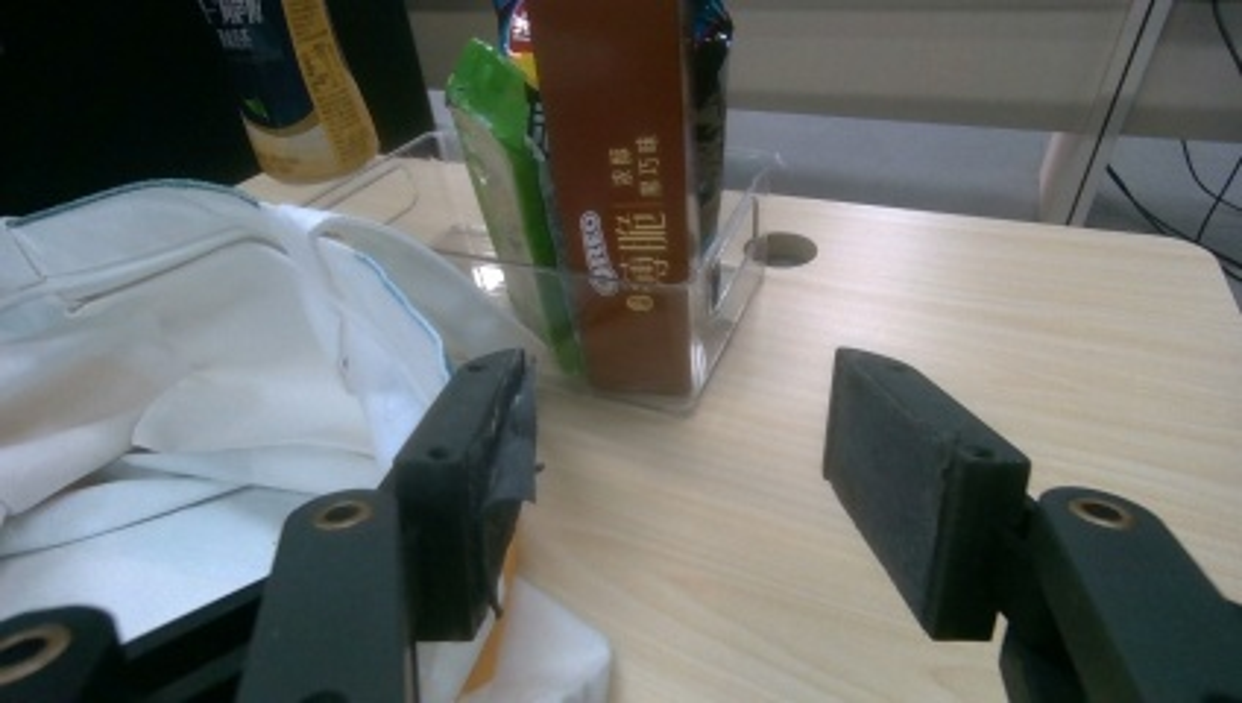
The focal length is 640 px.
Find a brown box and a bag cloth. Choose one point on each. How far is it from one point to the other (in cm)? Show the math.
Brown box: pixel (610, 45), depth ≈ 22.2 cm
Bag cloth: pixel (235, 329), depth ≈ 30.4 cm
Difference across the image ≈ 20.5 cm
Depth difference = 30.4 - 22.2 = 8.2 cm
Total distance = √(difference across the image² + depth difference²) = √(20.5² + 8.2²) = 22.1 cm
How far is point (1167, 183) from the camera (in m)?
1.681
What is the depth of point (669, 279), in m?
0.278
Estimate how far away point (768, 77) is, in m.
1.451
